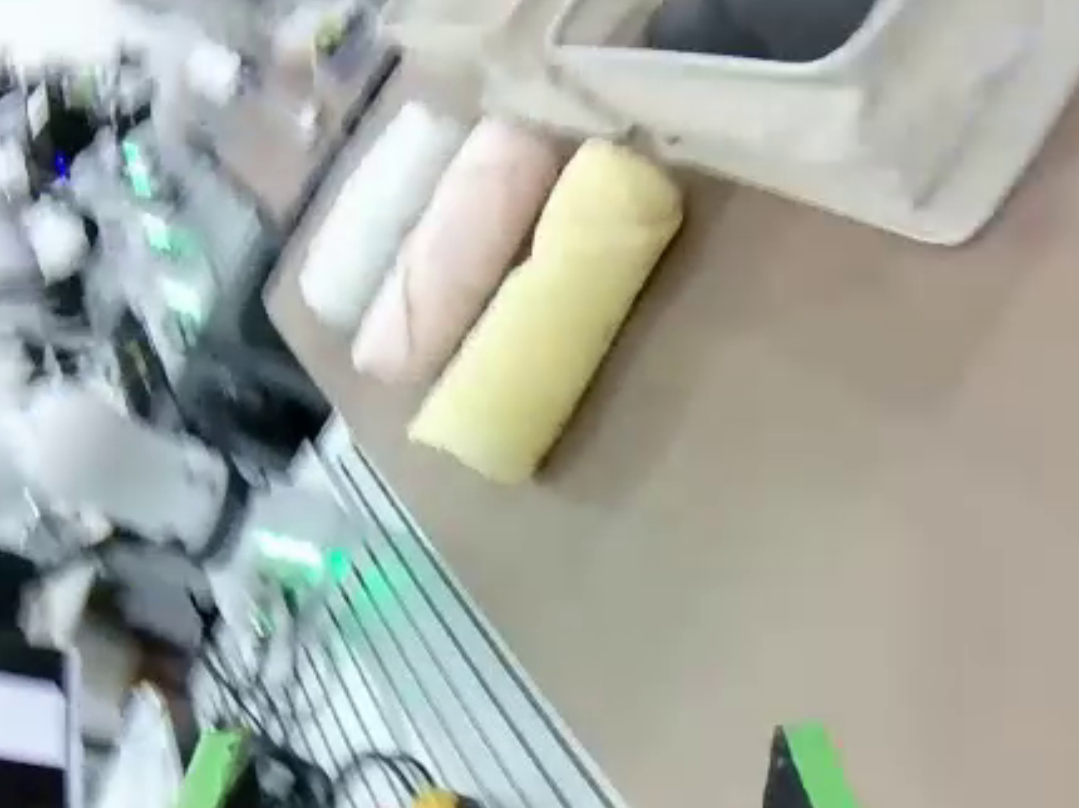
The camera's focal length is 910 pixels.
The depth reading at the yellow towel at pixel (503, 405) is 53.6 cm.
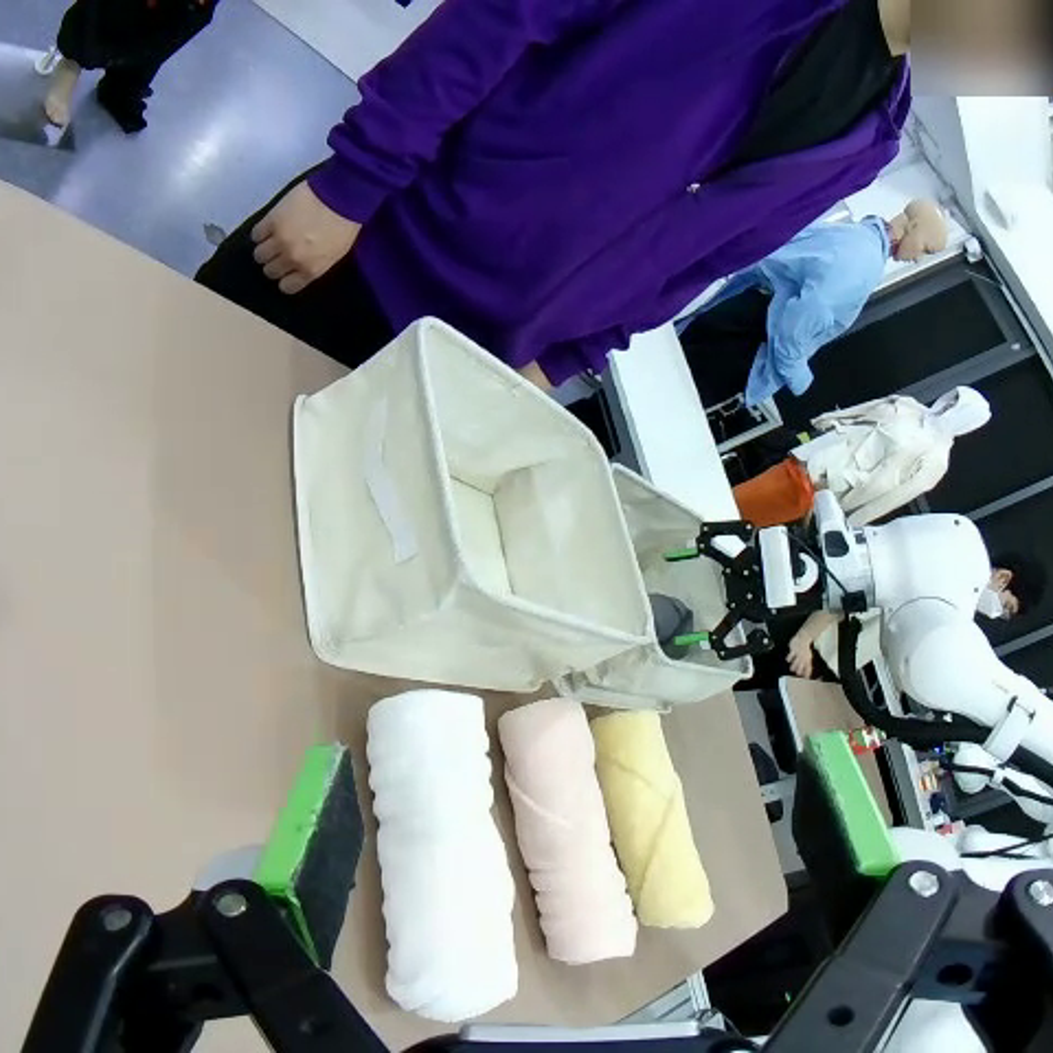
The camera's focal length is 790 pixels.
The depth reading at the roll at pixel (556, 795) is 60.0 cm.
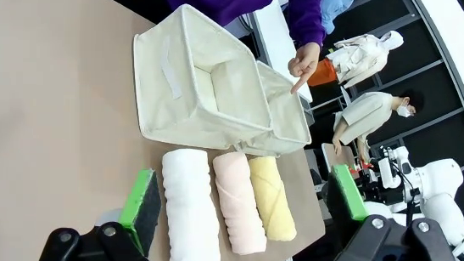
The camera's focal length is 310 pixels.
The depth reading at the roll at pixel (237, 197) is 59.3 cm.
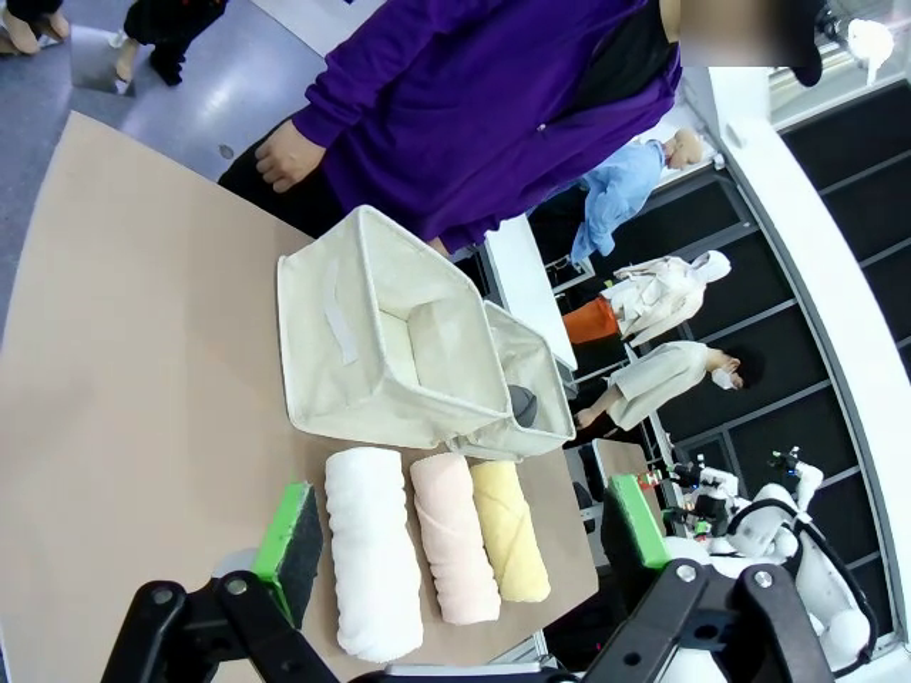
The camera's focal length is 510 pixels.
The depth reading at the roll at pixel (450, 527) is 59.4 cm.
